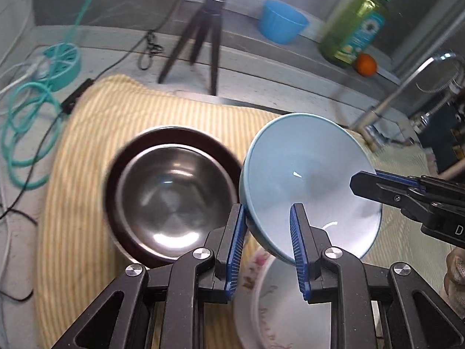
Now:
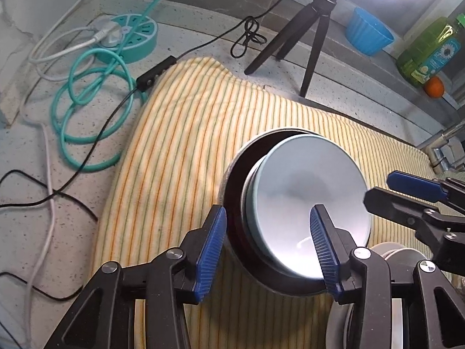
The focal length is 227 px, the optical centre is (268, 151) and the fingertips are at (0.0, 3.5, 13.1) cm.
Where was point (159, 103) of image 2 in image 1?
[76, 122]
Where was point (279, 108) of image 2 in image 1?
[181, 110]
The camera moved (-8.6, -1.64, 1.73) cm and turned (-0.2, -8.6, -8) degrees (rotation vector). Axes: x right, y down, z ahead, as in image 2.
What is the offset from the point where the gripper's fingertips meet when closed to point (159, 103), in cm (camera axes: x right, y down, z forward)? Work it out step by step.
Same point in image 1: (76, 122)
Lens distortion: too large to triangulate
Depth ~ 23.7 cm
Right of the camera ~ -12.6 cm
Down from the camera ~ -5.5 cm
Offset = (right, down, depth) - fingertips = (-12.6, -5.5, 23.7) - (0.0, 3.5, 13.1) = (-12.6, -9.0, 10.6) cm
Between the fingers? no
